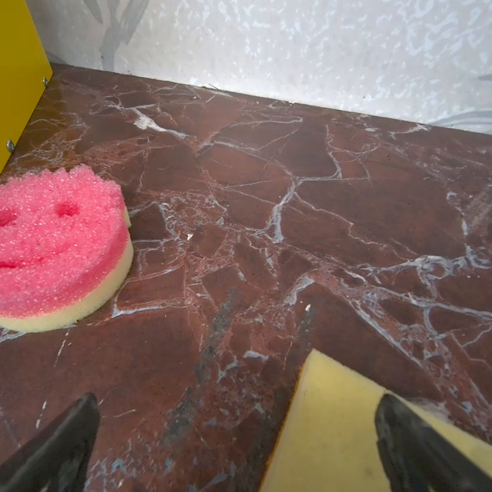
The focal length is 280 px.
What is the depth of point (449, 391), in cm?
16.5
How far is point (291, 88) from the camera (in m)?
0.39
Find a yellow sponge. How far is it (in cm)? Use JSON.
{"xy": [324, 456], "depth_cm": 12.7}
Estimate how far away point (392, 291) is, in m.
0.20
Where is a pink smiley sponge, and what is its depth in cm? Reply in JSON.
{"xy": [35, 251], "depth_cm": 15.9}
